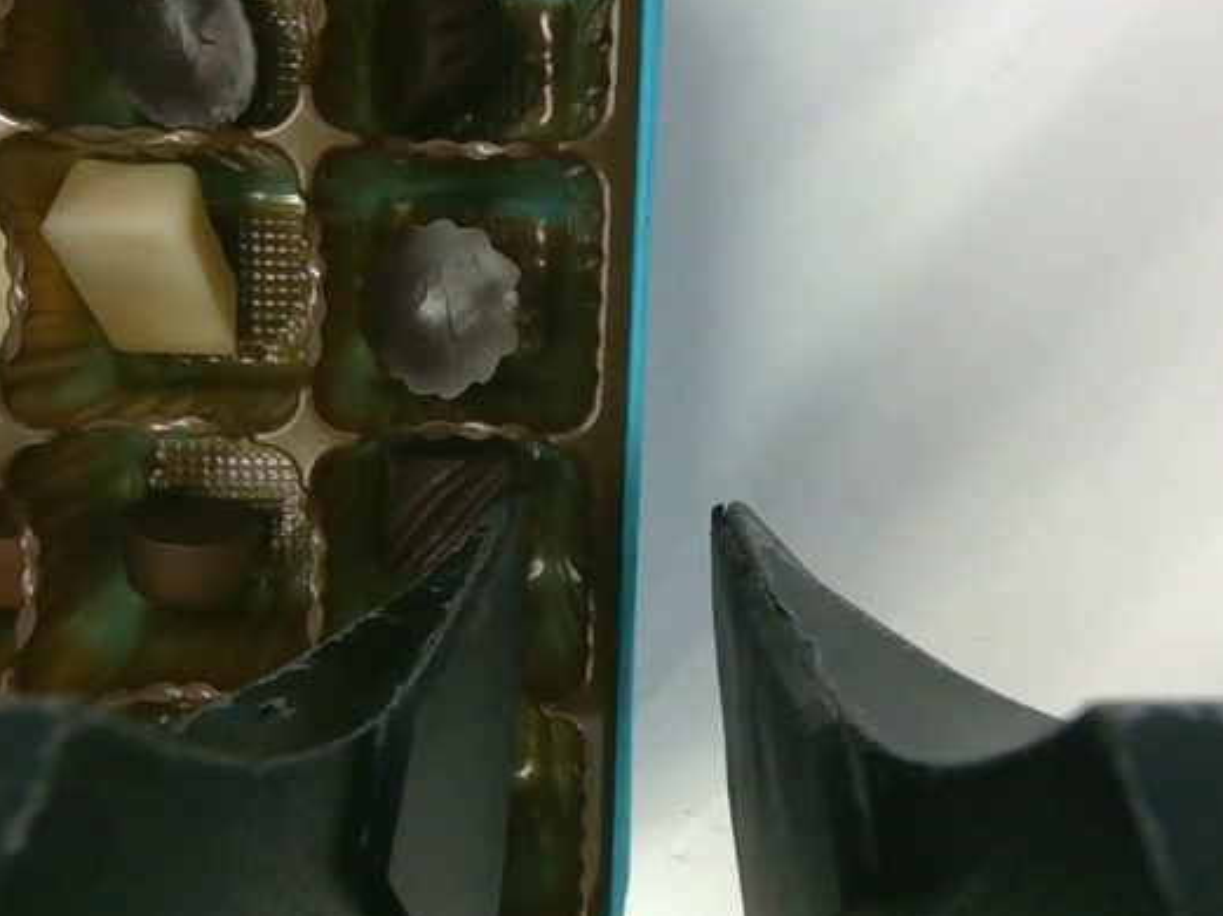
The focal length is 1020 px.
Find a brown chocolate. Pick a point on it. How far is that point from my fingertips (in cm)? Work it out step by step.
Where the fingertips would meet: at (617, 522), depth ≈ 15.0 cm
Brown chocolate: at (188, 531), depth ≈ 17.3 cm
Ahead = object depth - fingertip depth = 17.3 - 15.0 = 2.3 cm
Right of the fingertips ≈ -7.4 cm
Down from the fingertips ≈ 0.5 cm
Distance = √(ahead² + right² + down²) = √(2.3² + (-7.4)² + 0.5²) = 7.8 cm
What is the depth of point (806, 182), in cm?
20.2
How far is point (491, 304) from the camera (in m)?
0.17
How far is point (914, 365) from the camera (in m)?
0.21
